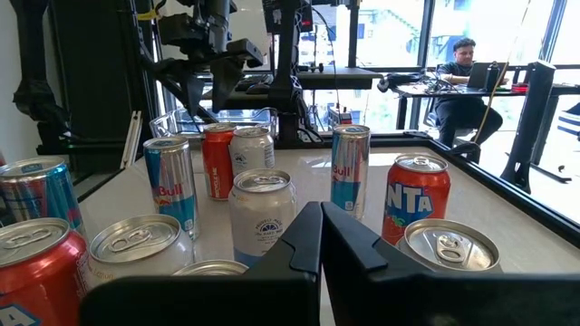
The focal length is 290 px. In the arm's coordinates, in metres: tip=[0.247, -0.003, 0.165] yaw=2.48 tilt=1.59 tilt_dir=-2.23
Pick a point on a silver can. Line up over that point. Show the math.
Silver can: pixel (143, 245)
Where the gripper would land: below the image
Gap right in the image: about -0.108 m
Gap up in the image: about 0.060 m
Image right, in the arm's axes = (cos(yaw), sin(yaw)) = (cos(2.48), sin(2.48)) = (-0.789, 0.614)
Image up, in the arm's axes = (-sin(yaw), cos(yaw)) = (-0.614, -0.789)
Move = gap right * image right + gap up * image up = -0.108 * (-0.789, 0.614) + 0.060 * (-0.614, -0.789) = (0.048, -0.114) m
New position = tip + move = (0.247, -0.003) + (0.048, -0.114) = (0.295, -0.117) m
Length of the move = sqrt(0.048^2 + (-0.114)^2) = 0.124 m
Lined up before the move (within 0.02 m)? 0.124 >= 0.02, so no
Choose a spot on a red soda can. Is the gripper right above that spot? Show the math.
Red soda can: pixel (218, 131)
Where the gripper would land: below the image
Gap right in the image: about -0.129 m
Gap up in the image: about 0.343 m
Image right, in the arm's axes = (cos(yaw), sin(yaw)) = (cos(2.48), sin(2.48)) = (-0.789, 0.614)
Image up, in the arm's axes = (-sin(yaw), cos(yaw)) = (-0.614, -0.789)
Move = gap right * image right + gap up * image up = -0.129 * (-0.789, 0.614) + 0.343 * (-0.614, -0.789) = (-0.109, -0.350) m
New position = tip + move = (0.247, -0.003) + (-0.109, -0.350) = (0.138, -0.353) m
Length of the move = sqrt((-0.109)^2 + (-0.350)^2) = 0.367 m
Lined up (within 0.02 m)? 0.367 >= 0.02, so no
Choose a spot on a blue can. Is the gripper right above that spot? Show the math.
Blue can: pixel (37, 190)
Where the gripper would land: below the image
Gap right in the image: about -0.258 m
Gap up in the image: about 0.156 m
Image right, in the arm's axes = (cos(yaw), sin(yaw)) = (cos(2.48), sin(2.48)) = (-0.789, 0.614)
Image up, in the arm's axes = (-sin(yaw), cos(yaw)) = (-0.614, -0.789)
Move = gap right * image right + gap up * image up = -0.258 * (-0.789, 0.614) + 0.156 * (-0.614, -0.789) = (0.108, -0.281) m
New position = tip + move = (0.247, -0.003) + (0.108, -0.281) = (0.355, -0.284) m
Length of the move = sqrt(0.108^2 + (-0.281)^2) = 0.301 m
Lined up (within 0.02 m)? 0.301 >= 0.02, so no
